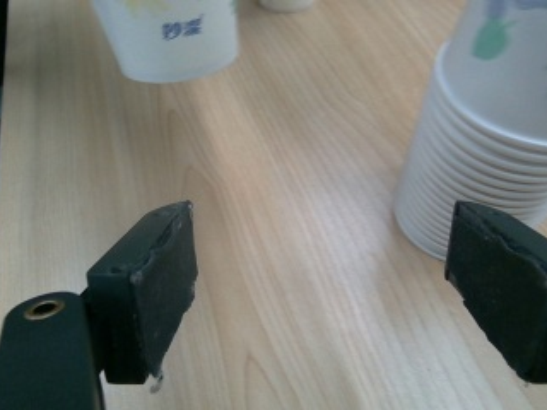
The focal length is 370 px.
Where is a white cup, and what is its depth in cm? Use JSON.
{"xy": [173, 36], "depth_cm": 14.4}
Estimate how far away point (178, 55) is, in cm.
14.9
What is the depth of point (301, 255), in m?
0.207
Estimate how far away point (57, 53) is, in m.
0.323
